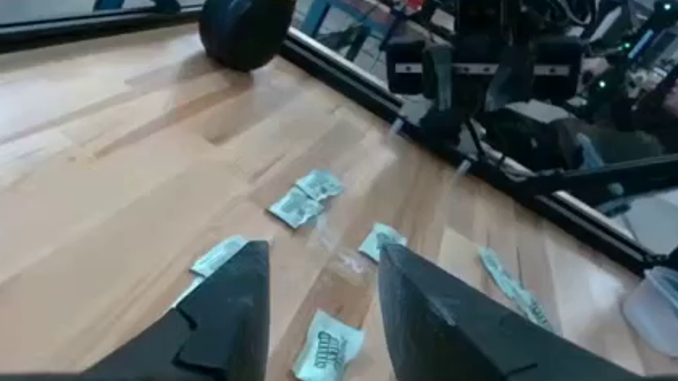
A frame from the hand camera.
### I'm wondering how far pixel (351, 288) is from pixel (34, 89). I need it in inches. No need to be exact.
11

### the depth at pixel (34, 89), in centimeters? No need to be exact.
38

